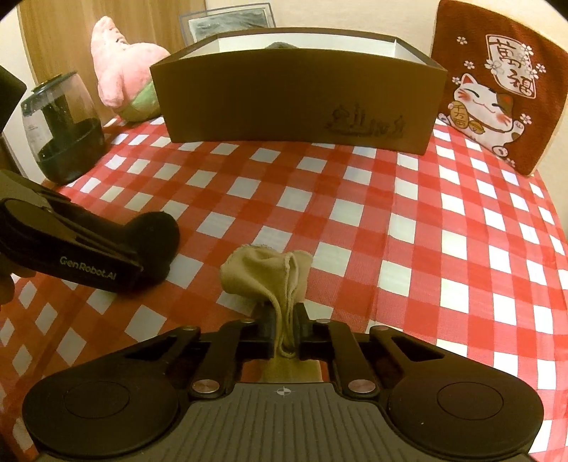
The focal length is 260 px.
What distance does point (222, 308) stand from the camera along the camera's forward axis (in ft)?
0.61

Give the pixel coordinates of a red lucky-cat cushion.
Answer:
(493, 86)

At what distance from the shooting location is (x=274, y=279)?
14.2cm

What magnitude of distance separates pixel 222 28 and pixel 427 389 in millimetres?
667

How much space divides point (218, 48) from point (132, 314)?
0.49 m

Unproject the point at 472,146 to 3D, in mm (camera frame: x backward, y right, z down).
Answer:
(-313, 291, -153)

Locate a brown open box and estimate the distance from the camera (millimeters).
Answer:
(298,99), 264 millimeters

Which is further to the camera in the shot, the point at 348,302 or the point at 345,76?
the point at 345,76

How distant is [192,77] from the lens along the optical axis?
0.25 meters

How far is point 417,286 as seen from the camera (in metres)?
0.19

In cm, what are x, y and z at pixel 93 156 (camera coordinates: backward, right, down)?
(-31.6, -29.4, -13.7)

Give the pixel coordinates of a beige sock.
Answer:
[269,276]

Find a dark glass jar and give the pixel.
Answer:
[60,124]

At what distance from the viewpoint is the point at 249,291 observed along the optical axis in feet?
0.47

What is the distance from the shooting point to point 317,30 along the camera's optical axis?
36.0 centimetres

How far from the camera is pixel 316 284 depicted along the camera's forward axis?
0.20m

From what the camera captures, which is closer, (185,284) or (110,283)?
(110,283)

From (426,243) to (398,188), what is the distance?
74 mm

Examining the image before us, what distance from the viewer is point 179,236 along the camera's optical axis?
0.22m

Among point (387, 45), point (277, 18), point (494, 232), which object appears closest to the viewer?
point (494, 232)

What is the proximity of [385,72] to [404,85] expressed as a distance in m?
0.03
